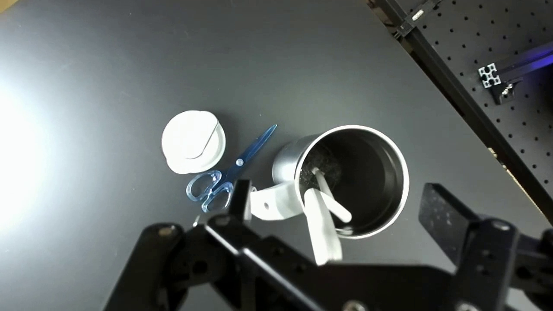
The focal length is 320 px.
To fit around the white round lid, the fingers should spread 8.8 centimeters.
